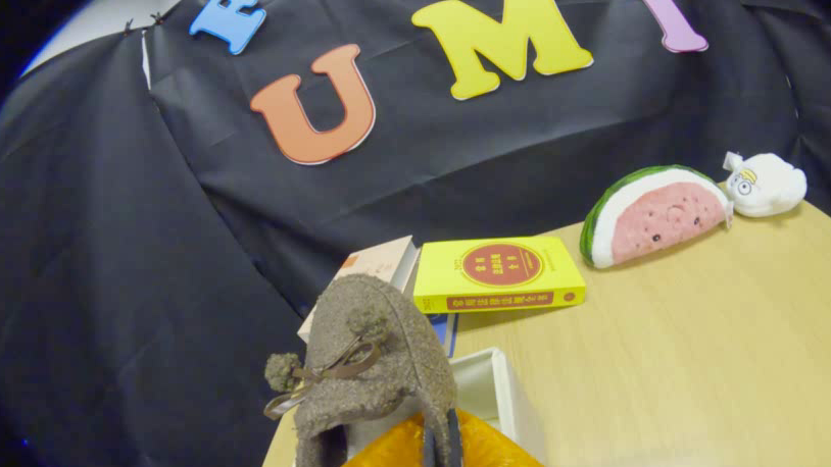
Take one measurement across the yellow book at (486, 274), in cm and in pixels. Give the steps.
True size ~ 26.1 cm
Endpoints: (415, 279), (577, 269)
Size in the image = sqrt((577 - 415)**2 + (279 - 269)**2) = 162 px
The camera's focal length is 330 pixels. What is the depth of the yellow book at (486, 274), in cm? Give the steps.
Depth = focal length * true size / size in the image = 330 * 26.1 / 162 = 53.2 cm
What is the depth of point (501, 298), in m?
0.480
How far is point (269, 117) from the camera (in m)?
0.694
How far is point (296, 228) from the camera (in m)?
0.852
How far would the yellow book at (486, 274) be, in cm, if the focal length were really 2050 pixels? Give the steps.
Depth = focal length * true size / size in the image = 2050 * 26.1 / 162 = 330.3 cm
